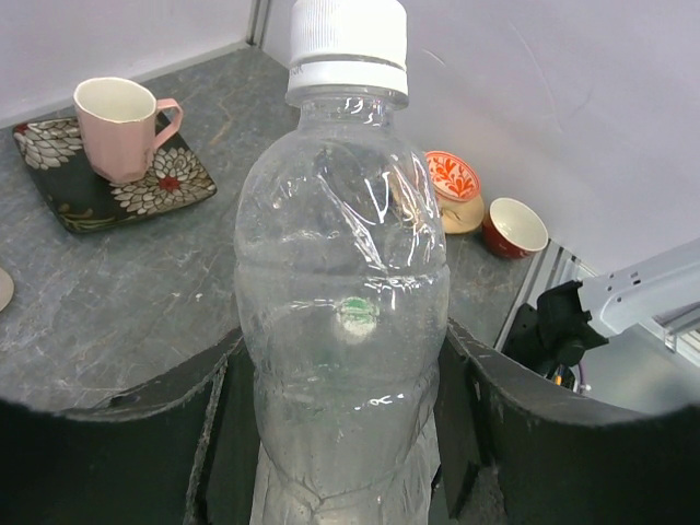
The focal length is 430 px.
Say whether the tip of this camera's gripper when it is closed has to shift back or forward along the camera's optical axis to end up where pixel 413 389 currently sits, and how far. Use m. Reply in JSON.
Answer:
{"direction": "back", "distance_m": 0.046}

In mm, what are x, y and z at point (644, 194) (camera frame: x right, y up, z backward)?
(484, 118, -712)

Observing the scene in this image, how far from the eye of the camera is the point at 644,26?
1.938 ft

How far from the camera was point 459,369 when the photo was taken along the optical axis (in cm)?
10.0

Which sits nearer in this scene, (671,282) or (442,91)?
(671,282)

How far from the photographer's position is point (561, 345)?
0.54 meters

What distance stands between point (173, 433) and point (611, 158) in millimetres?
813

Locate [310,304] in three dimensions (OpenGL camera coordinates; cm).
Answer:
(-1.0, -0.9, -9.4)

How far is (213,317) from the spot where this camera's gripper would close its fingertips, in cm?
40.0

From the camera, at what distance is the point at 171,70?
741 mm

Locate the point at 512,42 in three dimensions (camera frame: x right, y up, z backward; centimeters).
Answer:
(25.1, 35.8, -68.3)

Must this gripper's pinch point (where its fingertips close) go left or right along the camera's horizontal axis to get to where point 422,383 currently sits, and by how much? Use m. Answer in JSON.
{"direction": "right", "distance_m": 0.018}

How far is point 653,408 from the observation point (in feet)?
2.23

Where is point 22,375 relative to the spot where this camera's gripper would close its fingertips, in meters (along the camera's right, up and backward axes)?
(-0.319, -0.089, -0.257)

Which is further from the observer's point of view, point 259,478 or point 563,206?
point 563,206

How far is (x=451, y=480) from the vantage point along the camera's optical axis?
0.359 ft

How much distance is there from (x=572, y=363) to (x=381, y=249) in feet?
1.81

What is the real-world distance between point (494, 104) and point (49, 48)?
684 mm

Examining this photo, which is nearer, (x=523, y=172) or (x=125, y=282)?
(x=125, y=282)

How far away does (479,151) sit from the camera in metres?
0.81

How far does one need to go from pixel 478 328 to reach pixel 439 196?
0.23m

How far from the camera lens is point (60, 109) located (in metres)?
0.61

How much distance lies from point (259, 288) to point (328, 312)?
0.056 ft

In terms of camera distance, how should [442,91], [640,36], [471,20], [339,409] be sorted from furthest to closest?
[442,91]
[471,20]
[640,36]
[339,409]

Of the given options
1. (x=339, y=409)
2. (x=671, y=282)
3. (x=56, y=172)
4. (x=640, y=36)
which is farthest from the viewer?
(x=640, y=36)

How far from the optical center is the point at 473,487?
0.296ft

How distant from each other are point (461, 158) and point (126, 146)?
1.941 ft
